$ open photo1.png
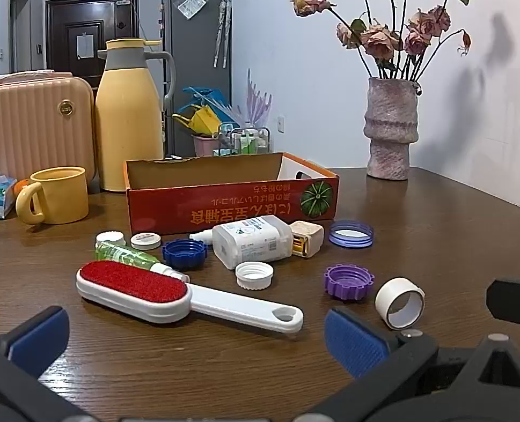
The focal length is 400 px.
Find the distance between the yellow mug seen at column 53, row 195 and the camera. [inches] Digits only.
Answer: 22.8
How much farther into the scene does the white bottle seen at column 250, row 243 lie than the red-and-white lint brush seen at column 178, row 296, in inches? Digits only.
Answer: 4.3
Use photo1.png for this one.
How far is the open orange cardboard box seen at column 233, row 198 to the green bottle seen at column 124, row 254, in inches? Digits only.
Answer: 7.9
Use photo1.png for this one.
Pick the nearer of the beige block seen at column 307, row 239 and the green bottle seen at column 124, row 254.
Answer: green bottle
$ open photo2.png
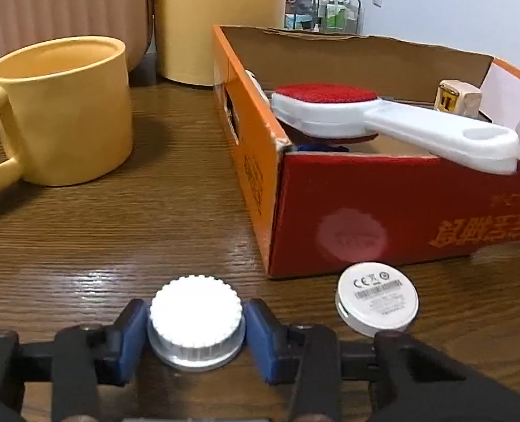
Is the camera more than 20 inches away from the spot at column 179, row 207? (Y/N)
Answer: N.
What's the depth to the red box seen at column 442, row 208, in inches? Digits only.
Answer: 7.2
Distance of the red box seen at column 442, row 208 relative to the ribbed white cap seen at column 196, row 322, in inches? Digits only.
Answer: 5.0
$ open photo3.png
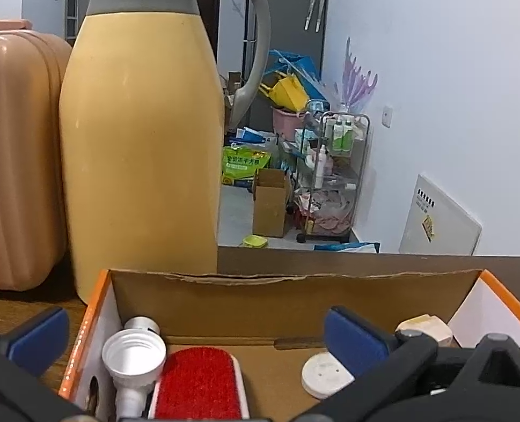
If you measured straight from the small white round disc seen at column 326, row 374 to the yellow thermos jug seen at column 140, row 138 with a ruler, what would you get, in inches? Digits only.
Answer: 8.8
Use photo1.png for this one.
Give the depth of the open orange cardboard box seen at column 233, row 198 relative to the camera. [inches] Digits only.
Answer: 23.1
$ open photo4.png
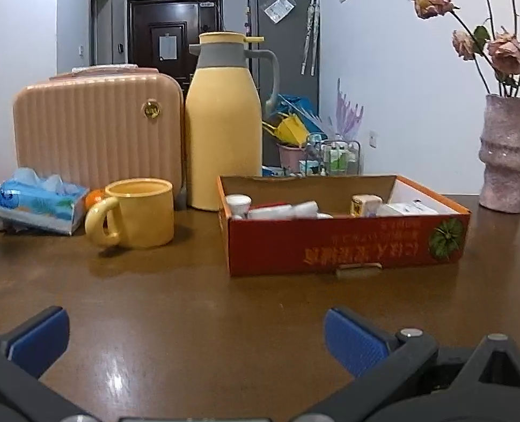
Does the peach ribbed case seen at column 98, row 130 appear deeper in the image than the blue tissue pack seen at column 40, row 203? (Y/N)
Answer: Y.
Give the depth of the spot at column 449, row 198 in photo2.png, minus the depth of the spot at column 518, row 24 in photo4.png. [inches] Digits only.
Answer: -26.4
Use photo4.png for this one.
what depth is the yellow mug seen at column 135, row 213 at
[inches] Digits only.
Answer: 20.3
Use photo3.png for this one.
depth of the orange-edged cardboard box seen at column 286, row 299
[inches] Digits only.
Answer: 12.1
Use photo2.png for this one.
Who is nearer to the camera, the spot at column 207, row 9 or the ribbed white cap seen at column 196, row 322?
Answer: ribbed white cap seen at column 196, row 322
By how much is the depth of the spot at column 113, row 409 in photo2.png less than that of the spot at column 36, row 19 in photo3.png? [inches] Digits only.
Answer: 81.1
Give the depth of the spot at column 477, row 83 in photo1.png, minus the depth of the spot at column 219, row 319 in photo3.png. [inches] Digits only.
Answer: 22.3
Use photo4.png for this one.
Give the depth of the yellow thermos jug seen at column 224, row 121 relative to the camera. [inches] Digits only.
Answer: 26.3
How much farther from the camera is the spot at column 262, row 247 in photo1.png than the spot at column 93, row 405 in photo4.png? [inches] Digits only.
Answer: 8.9
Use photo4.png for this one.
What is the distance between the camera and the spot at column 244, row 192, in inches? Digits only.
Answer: 26.4
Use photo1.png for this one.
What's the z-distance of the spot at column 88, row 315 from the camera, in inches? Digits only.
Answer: 14.3
